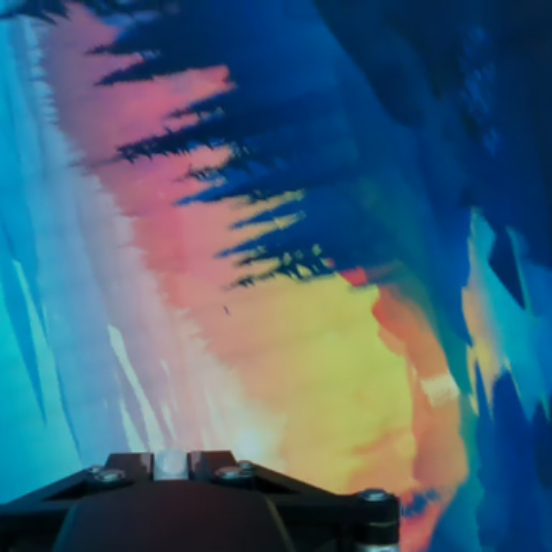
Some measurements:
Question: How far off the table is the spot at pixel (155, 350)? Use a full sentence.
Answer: Measured up from the table, the spot at pixel (155, 350) is at 0.0 centimetres.

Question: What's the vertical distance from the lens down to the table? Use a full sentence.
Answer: The camera is 48.3 centimetres above the table.

